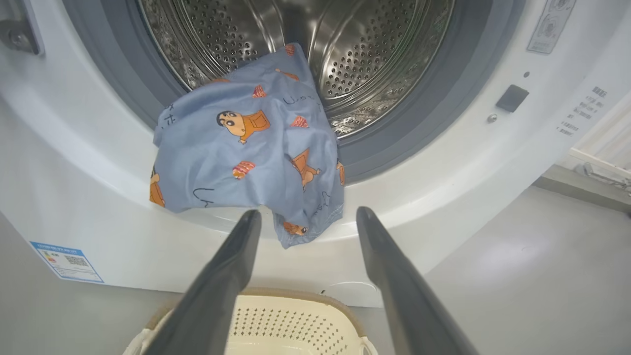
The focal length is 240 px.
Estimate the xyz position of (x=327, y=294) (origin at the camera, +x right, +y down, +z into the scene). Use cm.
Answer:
(2.2, 22.0, 44.0)

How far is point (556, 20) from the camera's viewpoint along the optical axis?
173mm

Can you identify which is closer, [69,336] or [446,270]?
[69,336]

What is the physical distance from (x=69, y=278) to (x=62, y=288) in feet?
0.12

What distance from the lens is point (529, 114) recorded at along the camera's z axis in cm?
22.1

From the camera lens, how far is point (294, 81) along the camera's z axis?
1.036 ft

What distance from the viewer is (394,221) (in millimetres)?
303

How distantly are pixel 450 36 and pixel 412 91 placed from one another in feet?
0.20

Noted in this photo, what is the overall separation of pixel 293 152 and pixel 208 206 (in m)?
0.09

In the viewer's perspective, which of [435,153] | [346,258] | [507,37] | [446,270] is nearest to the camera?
[507,37]

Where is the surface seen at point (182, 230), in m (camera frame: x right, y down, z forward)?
(-0.159, 0.067, 0.287)

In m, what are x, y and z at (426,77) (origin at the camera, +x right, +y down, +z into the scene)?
(0.112, -0.098, 0.237)

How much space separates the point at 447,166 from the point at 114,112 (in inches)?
13.08

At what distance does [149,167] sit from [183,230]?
0.09 m

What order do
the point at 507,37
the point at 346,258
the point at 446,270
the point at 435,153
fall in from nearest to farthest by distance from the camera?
the point at 507,37
the point at 435,153
the point at 346,258
the point at 446,270

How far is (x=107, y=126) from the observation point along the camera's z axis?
0.21 m

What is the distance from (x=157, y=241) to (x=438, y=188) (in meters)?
0.35

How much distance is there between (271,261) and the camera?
0.35 meters

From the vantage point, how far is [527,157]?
0.789 ft

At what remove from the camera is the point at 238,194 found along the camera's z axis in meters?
0.19

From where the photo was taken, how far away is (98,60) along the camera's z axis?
0.560 feet

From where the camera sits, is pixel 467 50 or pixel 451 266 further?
pixel 451 266
